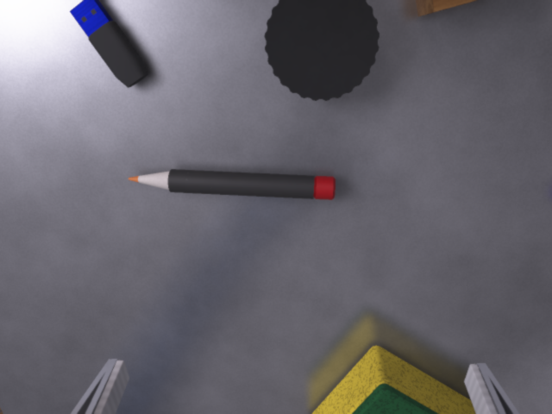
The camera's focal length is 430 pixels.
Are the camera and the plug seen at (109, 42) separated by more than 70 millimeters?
yes
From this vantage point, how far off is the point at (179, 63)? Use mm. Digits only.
189
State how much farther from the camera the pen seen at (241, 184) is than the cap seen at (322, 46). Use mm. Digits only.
33
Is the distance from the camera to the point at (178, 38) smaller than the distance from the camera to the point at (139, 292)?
yes
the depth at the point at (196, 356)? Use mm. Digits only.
245
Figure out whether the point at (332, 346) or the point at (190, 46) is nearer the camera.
point at (190, 46)
